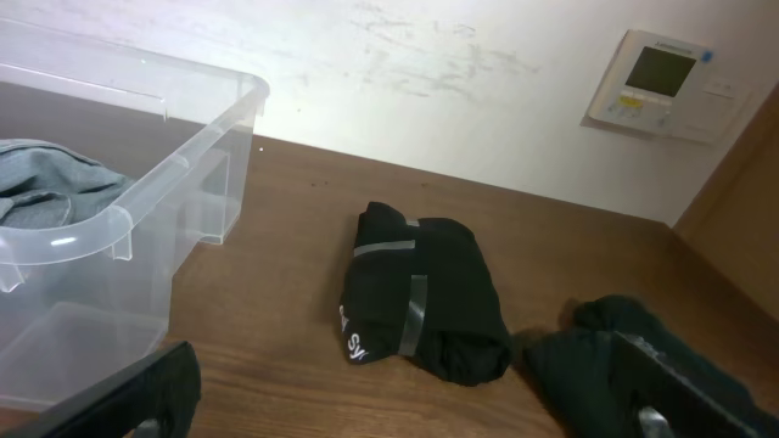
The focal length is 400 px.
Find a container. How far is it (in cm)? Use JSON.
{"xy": [150, 111], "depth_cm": 38.3}
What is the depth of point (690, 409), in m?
0.06
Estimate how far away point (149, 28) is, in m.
0.52
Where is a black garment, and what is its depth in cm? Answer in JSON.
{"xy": [464, 347], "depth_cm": 28.6}
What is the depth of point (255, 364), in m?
0.27
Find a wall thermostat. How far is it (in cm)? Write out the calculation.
Position in the image: (653, 79)
Endpoints: (638, 129), (662, 37)
Span in pixels = √((662 - 638)² + (129 - 37)²) = 95 px
True span ≈ 12.6 cm
Distance = focal length · true span / span in pixels = 400 · 12.6 / 95 = 53.1 cm
